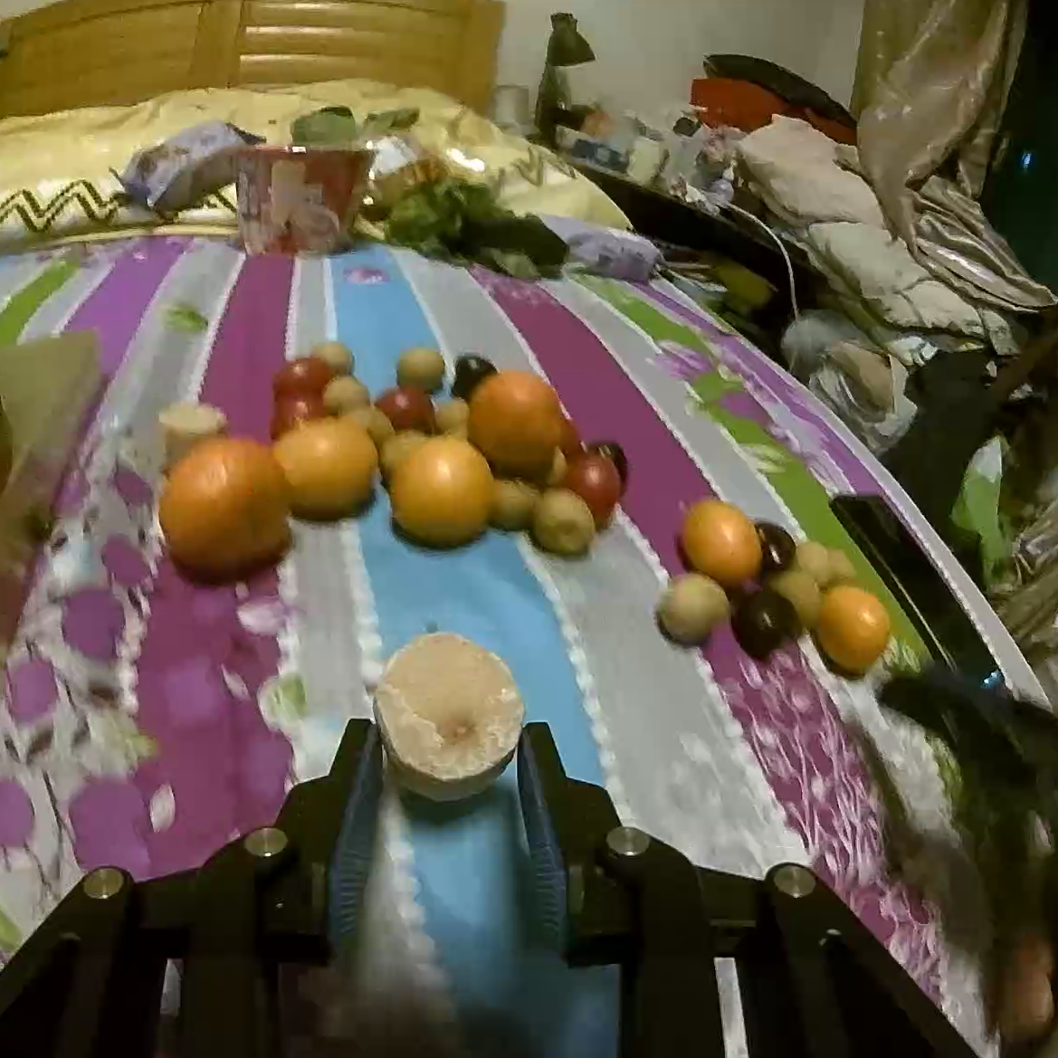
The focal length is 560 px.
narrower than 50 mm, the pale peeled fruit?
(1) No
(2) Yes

2

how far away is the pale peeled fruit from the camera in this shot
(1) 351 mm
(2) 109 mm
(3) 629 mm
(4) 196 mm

2

